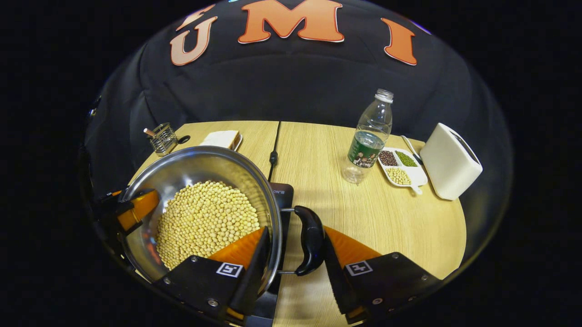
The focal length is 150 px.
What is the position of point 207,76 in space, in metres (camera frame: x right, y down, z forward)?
(-0.318, -0.382, 0.375)

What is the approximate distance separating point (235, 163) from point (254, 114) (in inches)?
16.79

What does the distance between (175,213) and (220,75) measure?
51.0 cm

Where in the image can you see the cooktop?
(284, 195)

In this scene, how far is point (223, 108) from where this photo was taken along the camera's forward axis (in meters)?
0.493

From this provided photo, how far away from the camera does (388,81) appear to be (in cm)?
37.1

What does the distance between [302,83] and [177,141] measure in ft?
1.613

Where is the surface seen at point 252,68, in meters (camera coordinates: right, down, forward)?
(-0.133, -0.375, 0.372)

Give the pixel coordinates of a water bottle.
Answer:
[370,136]

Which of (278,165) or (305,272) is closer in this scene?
(305,272)

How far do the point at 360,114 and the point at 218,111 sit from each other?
1.897 ft

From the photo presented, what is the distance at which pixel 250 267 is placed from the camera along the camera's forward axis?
7.0 cm

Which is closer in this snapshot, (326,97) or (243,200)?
(243,200)

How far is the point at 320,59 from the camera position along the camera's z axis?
0.353 metres

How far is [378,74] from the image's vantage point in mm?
362

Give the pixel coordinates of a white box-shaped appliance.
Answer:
(450,161)

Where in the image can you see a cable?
[272, 156]

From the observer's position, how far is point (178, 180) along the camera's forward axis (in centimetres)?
20.4

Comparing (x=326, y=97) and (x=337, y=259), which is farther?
(x=326, y=97)

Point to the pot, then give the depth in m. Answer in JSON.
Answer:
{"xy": [204, 163], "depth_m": 0.205}

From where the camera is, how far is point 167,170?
0.186 metres

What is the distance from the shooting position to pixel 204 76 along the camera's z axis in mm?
371
